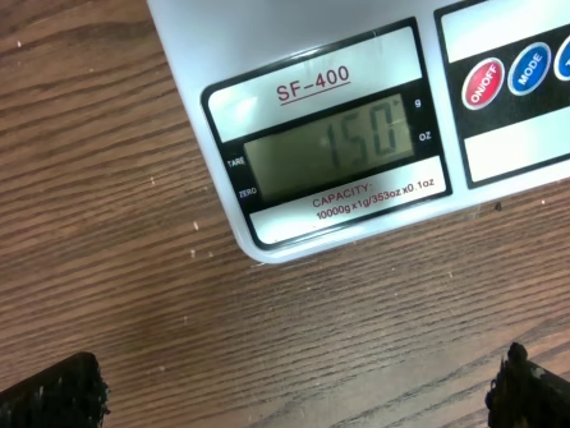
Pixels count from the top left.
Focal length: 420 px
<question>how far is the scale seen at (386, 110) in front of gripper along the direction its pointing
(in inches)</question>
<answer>approx. 2.4 inches</answer>
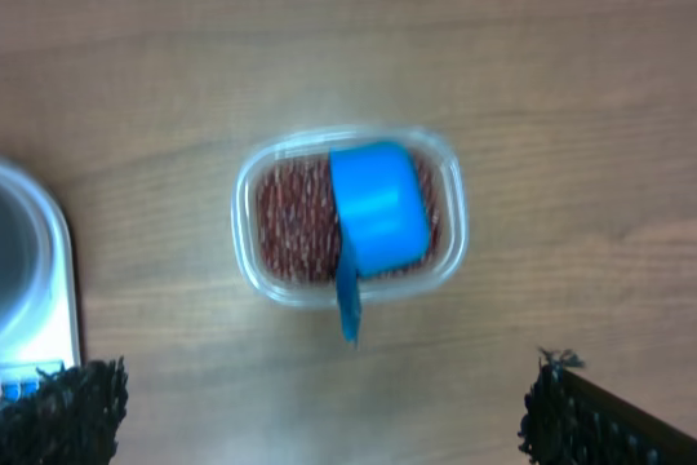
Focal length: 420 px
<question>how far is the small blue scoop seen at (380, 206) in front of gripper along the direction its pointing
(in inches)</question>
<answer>approx. 6.4 inches</answer>
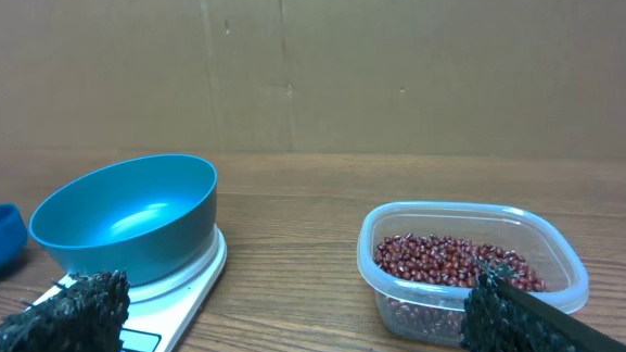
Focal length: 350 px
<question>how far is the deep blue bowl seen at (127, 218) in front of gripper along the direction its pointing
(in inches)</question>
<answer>approx. 10.5 inches</answer>
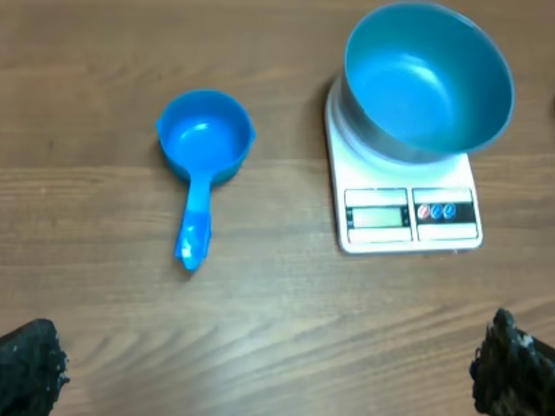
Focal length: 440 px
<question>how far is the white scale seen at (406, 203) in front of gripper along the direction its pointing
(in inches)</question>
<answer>approx. 13.0 inches</answer>
